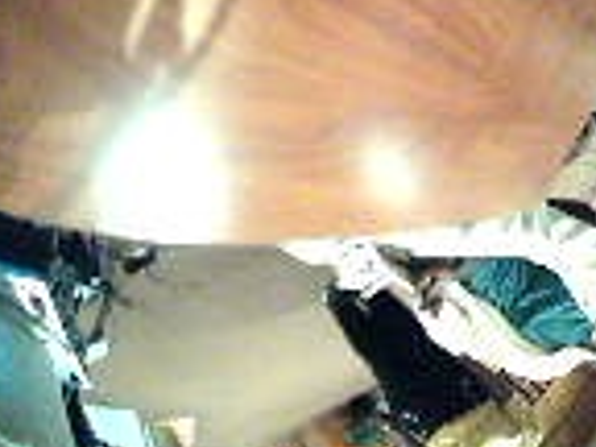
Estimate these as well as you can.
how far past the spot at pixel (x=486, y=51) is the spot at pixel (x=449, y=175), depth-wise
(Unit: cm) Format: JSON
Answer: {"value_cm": 6.4}
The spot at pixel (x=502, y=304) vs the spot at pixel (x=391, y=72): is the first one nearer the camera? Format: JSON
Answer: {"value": false}
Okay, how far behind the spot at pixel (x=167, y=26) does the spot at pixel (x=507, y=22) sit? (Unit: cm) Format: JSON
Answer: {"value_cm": 3.2}
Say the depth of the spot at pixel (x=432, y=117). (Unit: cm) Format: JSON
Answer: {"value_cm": 14.4}
